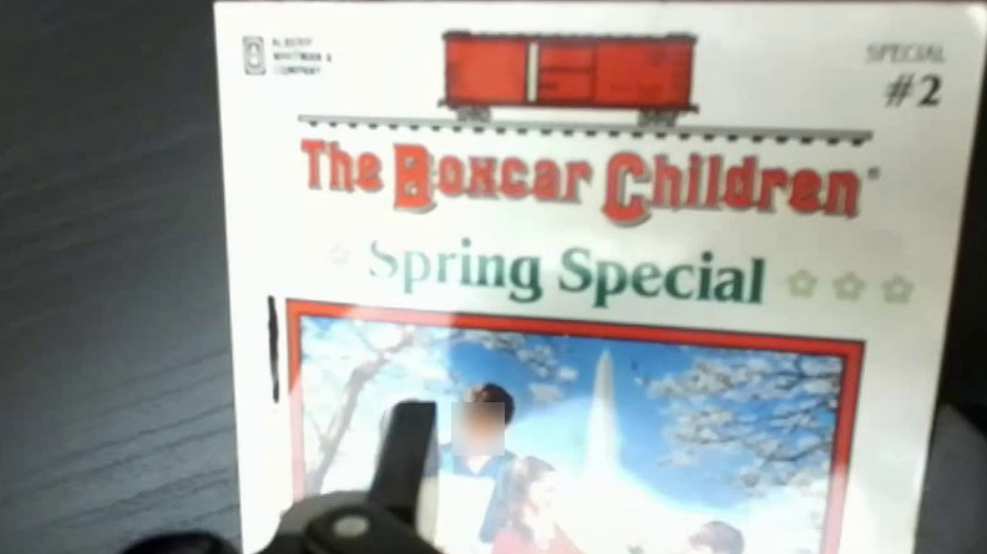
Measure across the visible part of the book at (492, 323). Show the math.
Real size ≈ 14.1 cm
Edge pixels: (233, 324), (944, 323)
Size in the image = sqrt((944 - 233)^2 + (324 - 323)^2) = 711 px
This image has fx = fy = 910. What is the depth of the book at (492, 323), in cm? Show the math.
Depth = focal length * real size / size in the image = 910 * 14.1 / 711 = 18.0 cm
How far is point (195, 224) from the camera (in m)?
0.194
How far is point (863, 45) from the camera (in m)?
0.155
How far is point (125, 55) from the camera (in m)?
0.188
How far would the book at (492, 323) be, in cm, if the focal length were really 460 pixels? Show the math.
Depth = focal length * real size / size in the image = 460 * 14.1 / 711 = 9.1 cm
